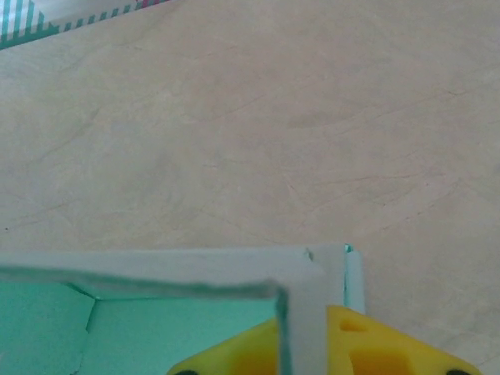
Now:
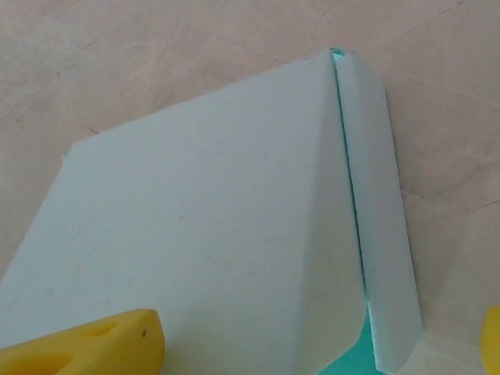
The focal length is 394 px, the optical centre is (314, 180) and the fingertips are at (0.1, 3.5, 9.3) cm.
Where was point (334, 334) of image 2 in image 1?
out of view
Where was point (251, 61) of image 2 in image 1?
[242, 238]
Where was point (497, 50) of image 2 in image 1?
[449, 248]
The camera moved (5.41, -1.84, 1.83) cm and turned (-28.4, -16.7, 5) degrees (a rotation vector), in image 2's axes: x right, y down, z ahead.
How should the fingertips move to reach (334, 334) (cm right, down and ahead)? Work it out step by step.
Same point in image 1: out of view, so can't triangulate
Depth by eye ≈ 9.8 cm
Right of the camera = (x - centre x) · depth / focal length = (334 - 314) · 9.8 / 394 = 0.5 cm
Down from the camera = (y - centre y) · depth / focal length = (334 - 180) · 9.8 / 394 = 3.8 cm
From the fingertips = (right, down, depth) - fingertips = (0.5, 3.8, 9.8) - (0.1, 3.5, 9.3) = (0.4, 0.3, 0.5) cm
Would the fingertips close on that exact spot? yes
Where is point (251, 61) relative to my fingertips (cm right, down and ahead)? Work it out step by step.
Same point in image 1: (242, 238)
Lens distortion: small
Corrected for the turn = (242, 238) rotated by (28.4, 16.7, -5) degrees = (356, 37)
Parallax in x = 356 - 251 = 105 px
Pixels from centre = 356 - 314 = 42 px
Depth = (focal length · move right - pixels from centre · move ahead) / parallax = (394 · 5.41 - 42 · 1.83) / 105 = (2131.54 - 76.86) / 105 = 2054.68 / 105 = 19.6 cm
Right of the camera = (x - centre x) · depth / focal length = (251 - 314) · 19.6 / 394 = -3.1 cm
Down from the camera = (y - centre y) · depth / focal length = (61 - 180) · 19.6 / 394 = -5.9 cm
From the fingertips = (right, down, depth) - fingertips = (-3.1, -5.9, 19.6) - (0.1, 3.5, 9.3) = (-3.2, -9.4, 10.3) cm
Would the fingertips close on that exact spot? no
